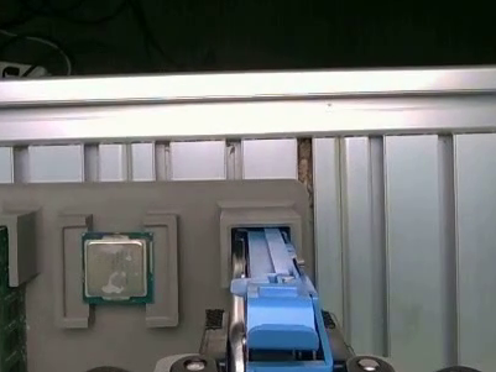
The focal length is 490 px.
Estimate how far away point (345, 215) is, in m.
0.28
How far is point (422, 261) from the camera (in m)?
0.28
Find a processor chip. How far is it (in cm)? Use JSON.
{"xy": [116, 258], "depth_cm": 25.4}
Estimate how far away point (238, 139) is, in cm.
27.6
